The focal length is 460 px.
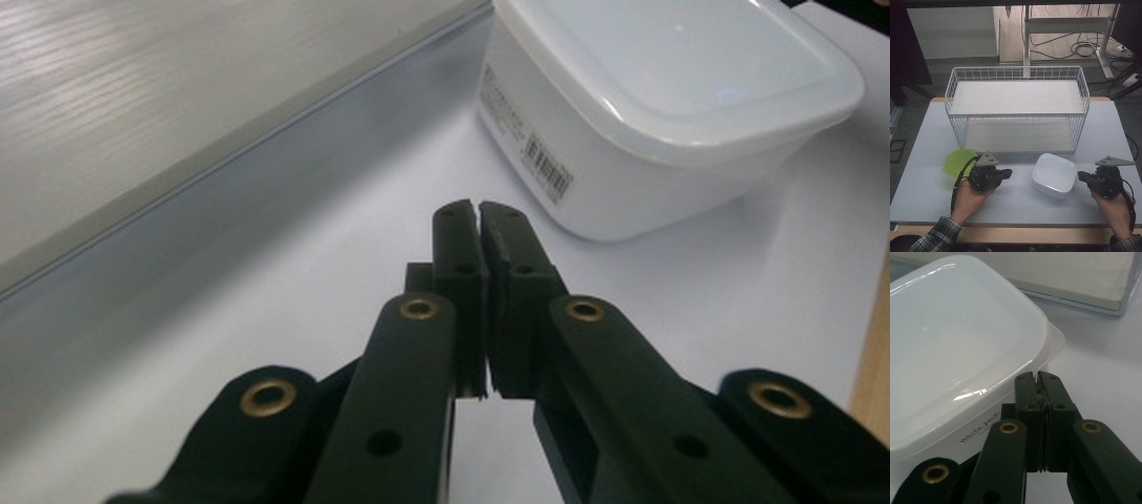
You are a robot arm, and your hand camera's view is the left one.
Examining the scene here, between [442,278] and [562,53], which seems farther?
[562,53]

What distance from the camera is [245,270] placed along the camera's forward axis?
162mm

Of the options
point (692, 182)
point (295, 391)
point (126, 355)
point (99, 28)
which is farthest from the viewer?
point (99, 28)

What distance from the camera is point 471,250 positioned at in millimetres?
96

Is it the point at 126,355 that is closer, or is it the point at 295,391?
the point at 295,391

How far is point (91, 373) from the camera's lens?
0.446 ft

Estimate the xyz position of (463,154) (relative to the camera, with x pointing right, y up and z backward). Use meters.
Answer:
(0.008, 0.045, -0.210)

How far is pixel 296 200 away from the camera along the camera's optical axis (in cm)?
18.1

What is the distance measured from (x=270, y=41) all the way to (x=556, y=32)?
12.8 centimetres

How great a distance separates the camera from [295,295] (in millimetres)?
160

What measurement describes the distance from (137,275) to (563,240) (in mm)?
160

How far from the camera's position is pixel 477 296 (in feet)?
0.28

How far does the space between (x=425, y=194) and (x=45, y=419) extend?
14.3 centimetres

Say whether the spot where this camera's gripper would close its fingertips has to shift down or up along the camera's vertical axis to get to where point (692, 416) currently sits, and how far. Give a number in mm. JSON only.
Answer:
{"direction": "down", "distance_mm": 18}

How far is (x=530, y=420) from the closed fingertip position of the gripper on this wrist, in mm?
68

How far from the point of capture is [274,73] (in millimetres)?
193

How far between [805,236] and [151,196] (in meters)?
0.28

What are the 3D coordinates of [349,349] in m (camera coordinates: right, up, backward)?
(-0.032, -0.033, -0.153)

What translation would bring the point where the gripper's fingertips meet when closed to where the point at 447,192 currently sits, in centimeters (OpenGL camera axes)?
(-0.9, 2.8, -8.5)

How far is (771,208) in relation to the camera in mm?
226

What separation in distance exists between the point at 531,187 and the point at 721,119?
0.07 m

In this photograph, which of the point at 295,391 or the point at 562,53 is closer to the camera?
the point at 295,391

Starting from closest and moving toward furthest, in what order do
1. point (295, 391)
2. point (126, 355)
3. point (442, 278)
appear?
1. point (295, 391)
2. point (442, 278)
3. point (126, 355)

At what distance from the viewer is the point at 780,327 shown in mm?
188

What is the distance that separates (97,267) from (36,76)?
0.272ft

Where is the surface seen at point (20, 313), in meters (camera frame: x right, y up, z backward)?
(-0.133, -0.019, -0.142)

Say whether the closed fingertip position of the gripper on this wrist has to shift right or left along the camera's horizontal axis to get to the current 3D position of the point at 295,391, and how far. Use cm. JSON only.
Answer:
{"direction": "left", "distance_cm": 3.0}
